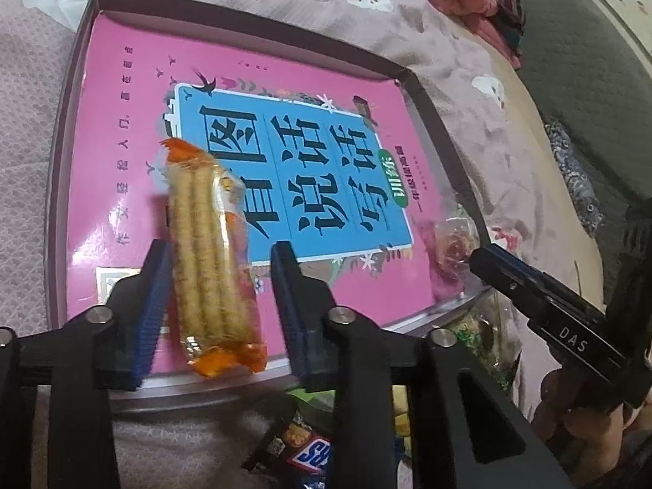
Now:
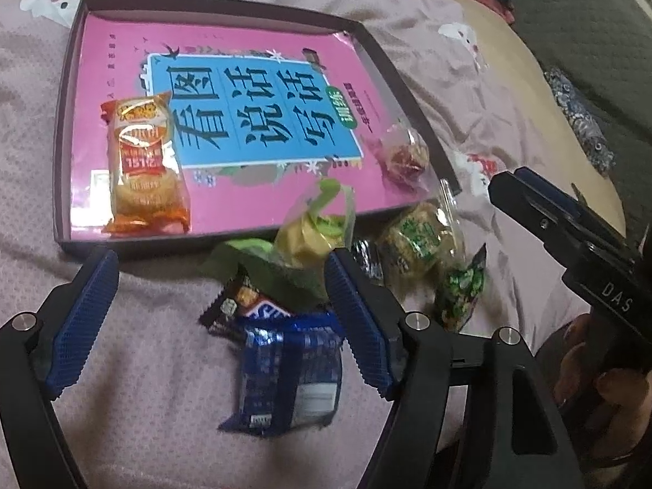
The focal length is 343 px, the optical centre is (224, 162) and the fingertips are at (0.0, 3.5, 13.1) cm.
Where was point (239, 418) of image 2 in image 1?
out of view
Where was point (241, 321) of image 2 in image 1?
[289, 465]
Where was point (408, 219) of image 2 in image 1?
[461, 329]
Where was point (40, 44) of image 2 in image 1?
[28, 50]
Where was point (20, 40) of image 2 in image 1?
[2, 41]
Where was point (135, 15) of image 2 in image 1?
[161, 24]
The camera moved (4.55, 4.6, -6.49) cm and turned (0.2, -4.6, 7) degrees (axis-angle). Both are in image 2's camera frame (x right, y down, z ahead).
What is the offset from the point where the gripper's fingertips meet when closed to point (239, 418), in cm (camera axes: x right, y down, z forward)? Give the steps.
Match in image 1: out of view, so can't triangulate
Estimated depth ≈ 13.1 cm
Right of the camera ≈ 0.7 cm
Down from the camera ≈ 12.3 cm
Offset = (right, down, depth) − fingertips = (0.7, 12.3, 13.1) − (0.0, 3.5, 13.1) = (0.7, 8.8, 0.0) cm
Would closing now pinch that exact spot? no
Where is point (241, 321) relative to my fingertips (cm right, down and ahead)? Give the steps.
Match in image 1: (289, 465)
Lens distortion: too large to triangulate
Estimated depth ≈ 15.3 cm
Right of the camera ≈ 0.8 cm
Down from the camera ≈ 7.7 cm
Offset = (right, down, depth) − fingertips = (0.8, 7.7, 15.3) − (0.0, 3.5, 13.1) = (0.8, 4.2, 2.2) cm
Would closing now pinch that exact spot? no
